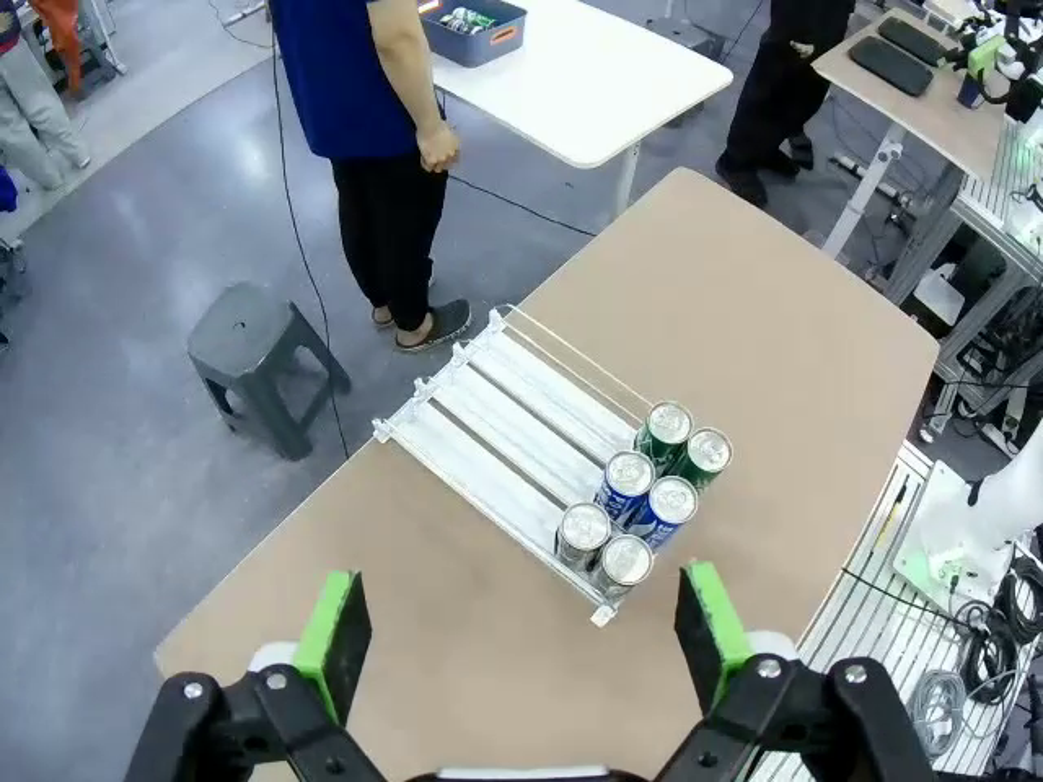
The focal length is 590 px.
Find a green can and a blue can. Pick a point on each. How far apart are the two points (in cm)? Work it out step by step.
Green can: at (664, 432), depth ~ 61.9 cm
Blue can: at (628, 479), depth ~ 59.2 cm
Offset across the image ~ 6.4 cm
Depth offset = 61.9 - 59.2 = 2.7 cm
Straight-line distance = sqrt(offset across the image**2 + depth offset**2) = sqrt(6.4**2 + 2.7**2) = 6.9 cm
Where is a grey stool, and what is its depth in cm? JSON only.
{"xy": [248, 338], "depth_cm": 137.1}
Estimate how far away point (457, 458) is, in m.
0.744
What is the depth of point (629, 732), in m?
0.595
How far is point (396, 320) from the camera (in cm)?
172.4
